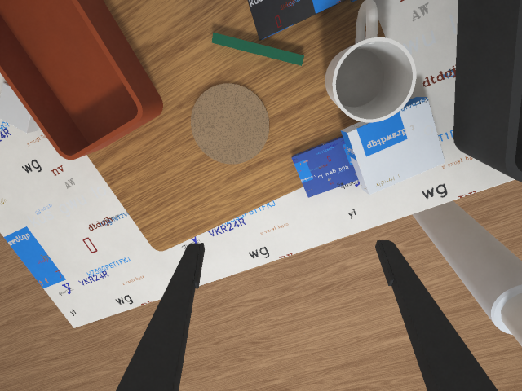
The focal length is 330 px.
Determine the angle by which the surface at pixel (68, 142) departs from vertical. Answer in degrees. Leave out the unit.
0
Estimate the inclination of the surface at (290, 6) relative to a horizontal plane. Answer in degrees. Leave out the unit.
31
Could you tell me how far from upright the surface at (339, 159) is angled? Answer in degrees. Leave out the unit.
90
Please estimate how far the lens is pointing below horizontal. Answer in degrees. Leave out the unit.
68
